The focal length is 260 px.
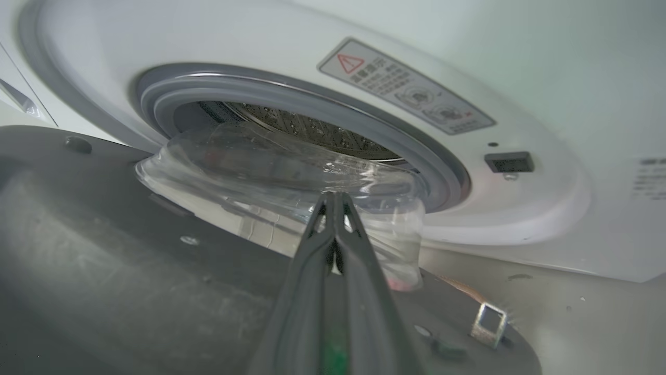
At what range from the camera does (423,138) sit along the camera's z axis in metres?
0.160

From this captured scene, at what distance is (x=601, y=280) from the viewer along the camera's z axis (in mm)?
424

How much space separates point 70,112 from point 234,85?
233 mm

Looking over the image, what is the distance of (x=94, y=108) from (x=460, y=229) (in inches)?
17.91

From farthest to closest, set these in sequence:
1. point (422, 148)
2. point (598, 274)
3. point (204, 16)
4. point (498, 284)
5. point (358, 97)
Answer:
point (498, 284)
point (598, 274)
point (422, 148)
point (358, 97)
point (204, 16)

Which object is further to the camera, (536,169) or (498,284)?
(498,284)

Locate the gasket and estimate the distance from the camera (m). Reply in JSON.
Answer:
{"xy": [291, 99], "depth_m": 0.149}

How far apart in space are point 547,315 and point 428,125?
1.798ft

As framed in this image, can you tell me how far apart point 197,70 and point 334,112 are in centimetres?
8.9

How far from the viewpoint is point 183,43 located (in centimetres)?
13.6

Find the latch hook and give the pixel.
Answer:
(489, 323)

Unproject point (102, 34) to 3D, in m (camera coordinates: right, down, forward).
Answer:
(-0.135, -0.088, 0.145)

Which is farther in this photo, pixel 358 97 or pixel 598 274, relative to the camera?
pixel 598 274

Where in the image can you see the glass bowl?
[270,166]

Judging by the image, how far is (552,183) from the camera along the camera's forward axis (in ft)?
0.558

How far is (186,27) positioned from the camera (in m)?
0.123

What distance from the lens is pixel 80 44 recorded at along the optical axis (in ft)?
0.520

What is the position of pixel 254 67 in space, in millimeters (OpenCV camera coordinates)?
(-42, -63, 140)

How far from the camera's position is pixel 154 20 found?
0.407ft

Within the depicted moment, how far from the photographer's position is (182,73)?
0.533ft

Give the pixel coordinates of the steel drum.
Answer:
(312, 130)
